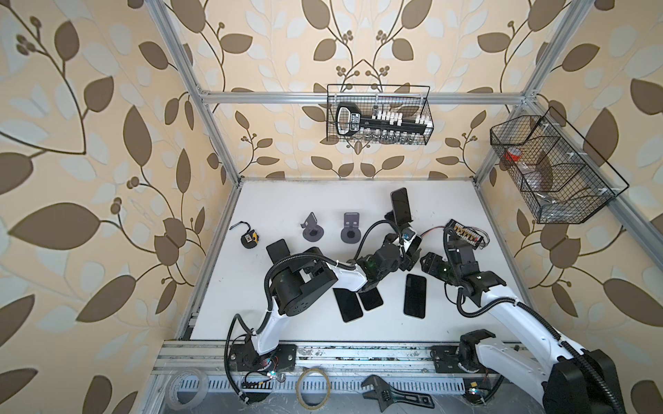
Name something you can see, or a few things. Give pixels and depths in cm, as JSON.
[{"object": "yellow black tape measure", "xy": [252, 238], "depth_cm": 98.8}, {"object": "black square phone stand", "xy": [278, 250], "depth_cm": 88.1}, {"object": "red capped item in basket", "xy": [516, 154], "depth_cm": 89.4}, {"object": "black circuit board with wires", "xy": [476, 235], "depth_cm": 101.2}]
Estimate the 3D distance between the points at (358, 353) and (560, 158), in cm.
84.1
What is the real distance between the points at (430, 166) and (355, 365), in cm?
88.5
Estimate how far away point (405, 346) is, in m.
0.783
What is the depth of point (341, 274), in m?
0.582
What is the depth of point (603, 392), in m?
0.371
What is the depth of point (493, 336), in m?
0.654
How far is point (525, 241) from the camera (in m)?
0.964
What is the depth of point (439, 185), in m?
1.215
